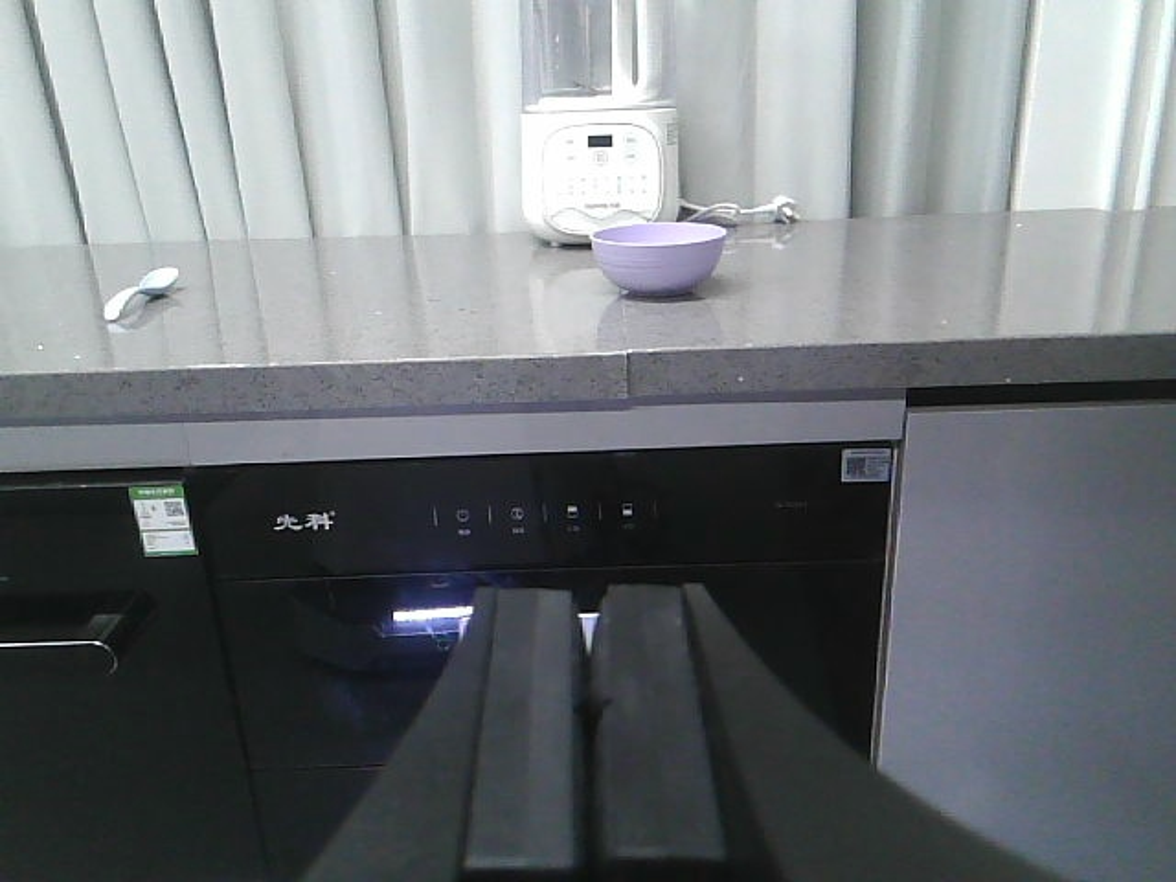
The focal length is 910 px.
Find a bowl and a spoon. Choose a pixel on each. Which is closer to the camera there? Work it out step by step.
Bowl: pixel (660, 258), depth ≈ 84.3 cm
Spoon: pixel (146, 287), depth ≈ 94.9 cm
Compare the depths: 84.3 < 94.9
Closer to the camera: bowl
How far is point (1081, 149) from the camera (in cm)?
127.6
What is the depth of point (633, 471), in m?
0.77
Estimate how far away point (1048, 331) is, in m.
0.73
